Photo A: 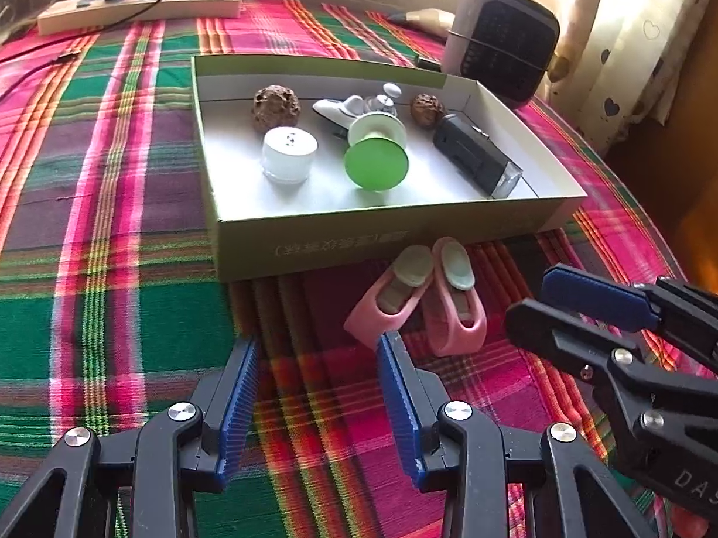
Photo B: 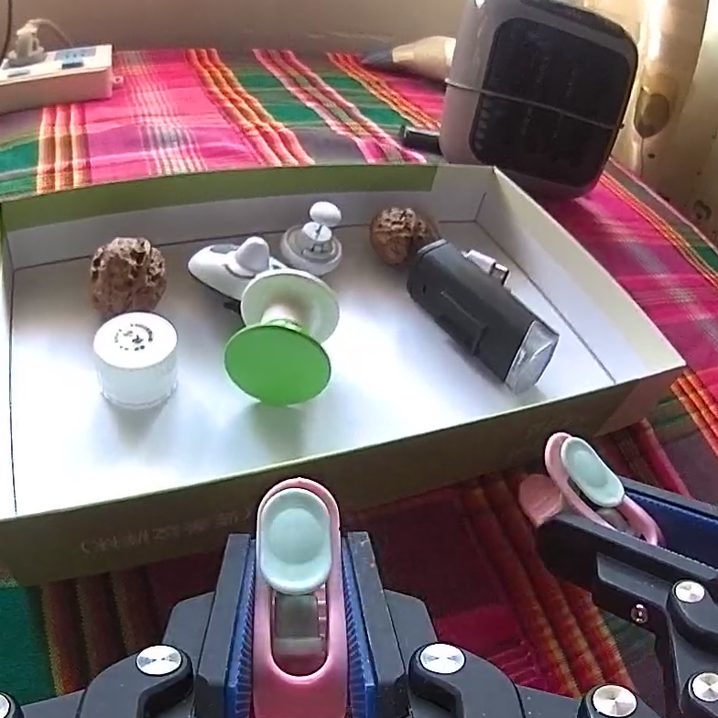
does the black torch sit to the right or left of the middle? right
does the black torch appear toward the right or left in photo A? right
